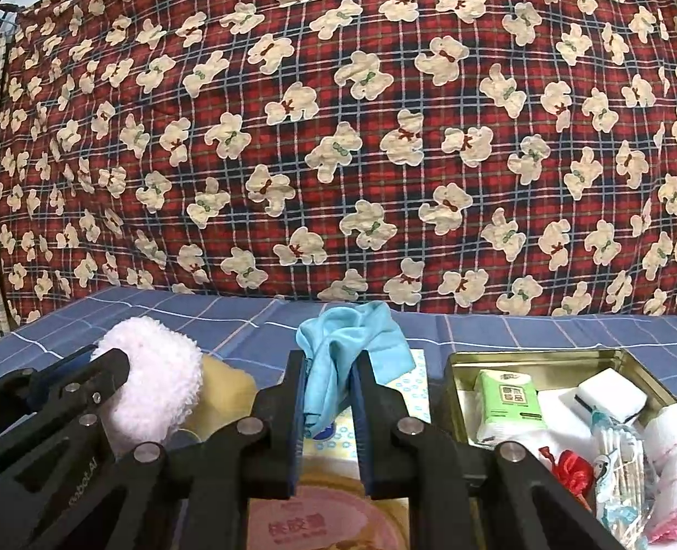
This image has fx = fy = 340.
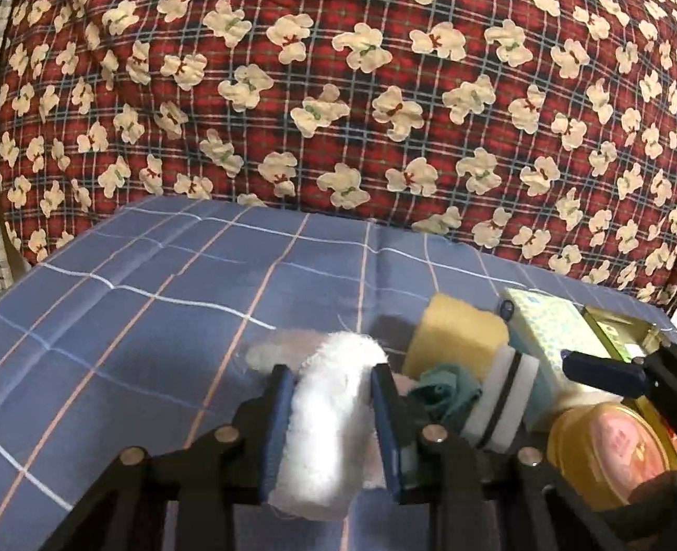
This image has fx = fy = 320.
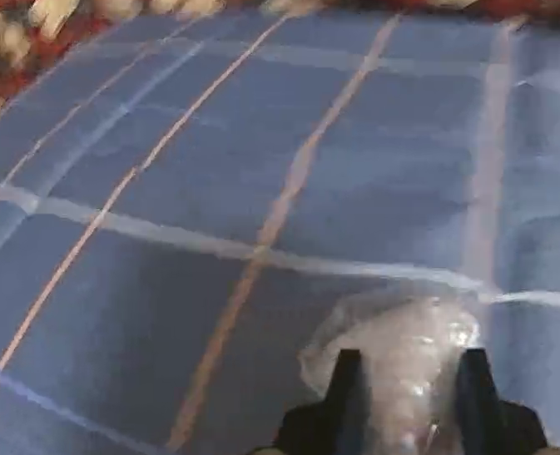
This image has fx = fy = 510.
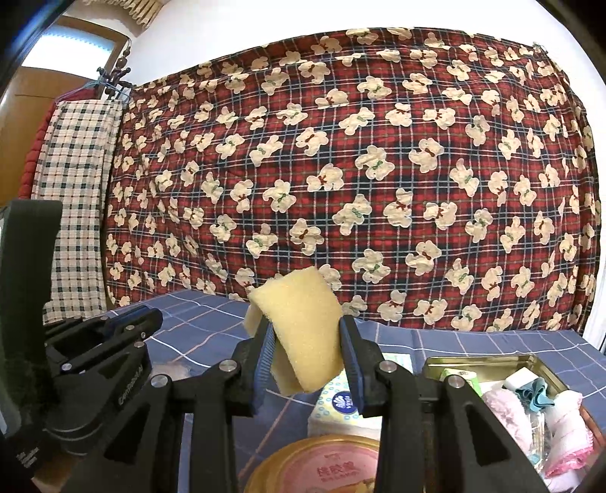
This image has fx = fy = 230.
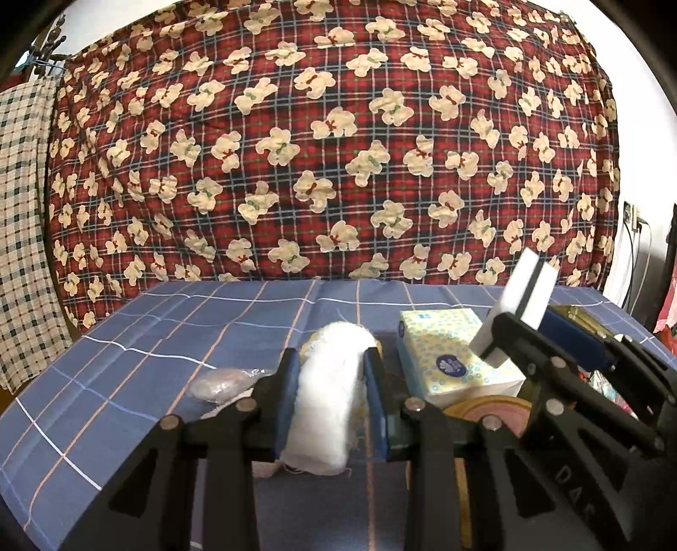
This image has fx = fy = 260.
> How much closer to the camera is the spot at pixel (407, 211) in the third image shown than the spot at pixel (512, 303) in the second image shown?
3.3 centimeters.
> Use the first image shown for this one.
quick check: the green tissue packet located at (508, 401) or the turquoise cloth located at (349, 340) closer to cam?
The turquoise cloth.
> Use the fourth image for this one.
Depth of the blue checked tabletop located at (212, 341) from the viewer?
Roughly 34.7 centimeters.
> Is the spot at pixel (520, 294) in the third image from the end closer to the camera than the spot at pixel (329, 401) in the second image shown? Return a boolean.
False
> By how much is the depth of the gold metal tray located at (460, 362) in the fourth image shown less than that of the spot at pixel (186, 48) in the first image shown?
18.8 centimeters.
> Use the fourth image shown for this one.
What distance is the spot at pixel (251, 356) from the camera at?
Roughly 8.6 centimeters.
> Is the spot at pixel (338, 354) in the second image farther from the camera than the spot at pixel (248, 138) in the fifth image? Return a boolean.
False
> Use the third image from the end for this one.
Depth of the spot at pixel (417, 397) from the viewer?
Roughly 10.9 centimeters.
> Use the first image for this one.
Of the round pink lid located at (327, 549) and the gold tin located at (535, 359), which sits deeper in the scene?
The gold tin.
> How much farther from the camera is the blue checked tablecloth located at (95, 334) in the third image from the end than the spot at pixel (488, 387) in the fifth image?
3.5 centimeters.
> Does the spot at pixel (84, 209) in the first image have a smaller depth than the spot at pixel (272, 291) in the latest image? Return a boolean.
False
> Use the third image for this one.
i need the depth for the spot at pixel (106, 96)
Roughly 34.2 centimeters.
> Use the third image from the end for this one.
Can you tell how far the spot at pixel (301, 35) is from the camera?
Roughly 37.3 centimeters.
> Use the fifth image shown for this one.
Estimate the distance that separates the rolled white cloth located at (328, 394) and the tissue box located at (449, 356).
Roughly 13.4 centimeters.
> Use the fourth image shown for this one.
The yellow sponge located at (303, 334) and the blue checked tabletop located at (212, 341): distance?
Roughly 29.6 centimeters.
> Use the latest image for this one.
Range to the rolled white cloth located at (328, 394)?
Roughly 10.3 centimeters.
